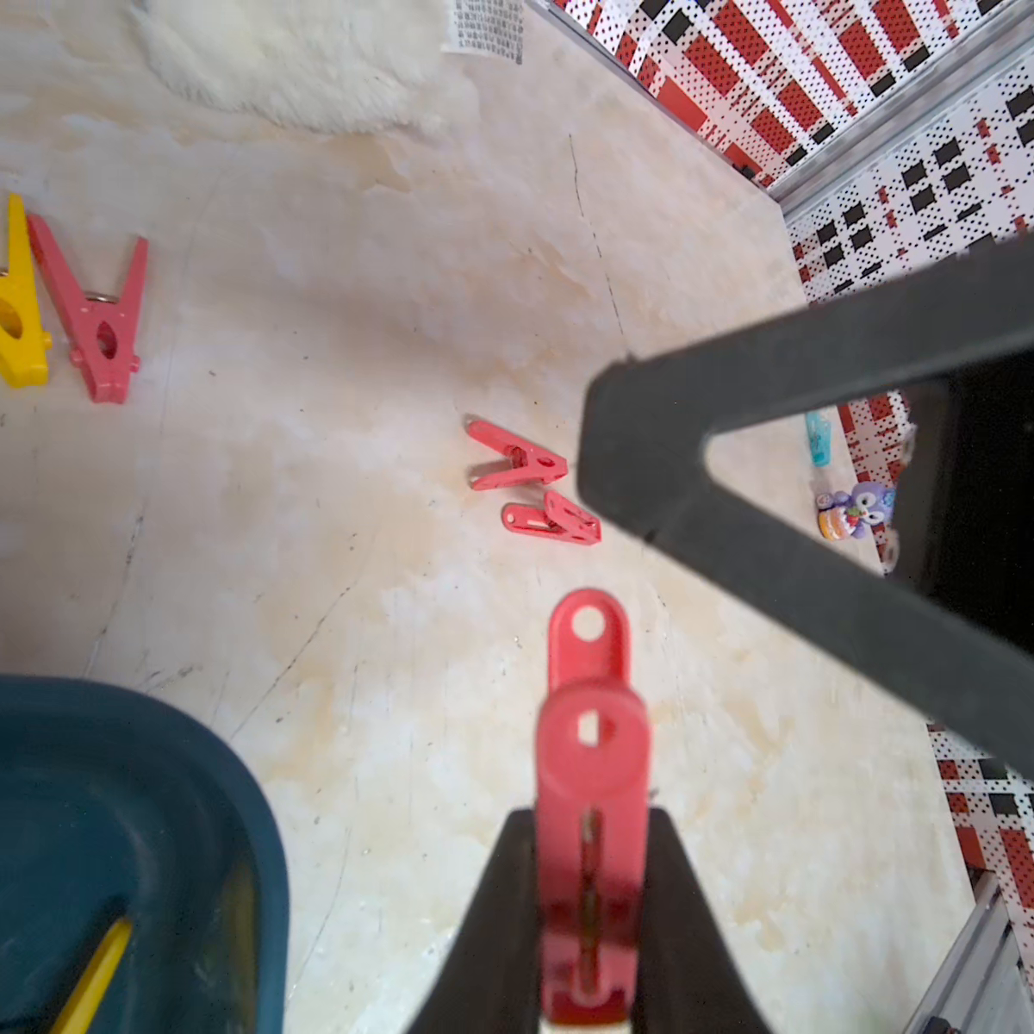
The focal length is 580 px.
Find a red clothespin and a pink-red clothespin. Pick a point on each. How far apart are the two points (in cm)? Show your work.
Red clothespin: pixel (601, 849), depth ~ 7.4 cm
Pink-red clothespin: pixel (561, 519), depth ~ 27.1 cm
Difference across the image ~ 3.9 cm
Depth difference = 27.1 - 7.4 = 19.7 cm
Distance = sqrt(difference across the image**2 + depth difference**2) = sqrt(3.9**2 + 19.7**2) = 20.1 cm
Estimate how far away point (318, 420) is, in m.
0.23
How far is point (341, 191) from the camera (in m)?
0.26
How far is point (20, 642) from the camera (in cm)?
15.4
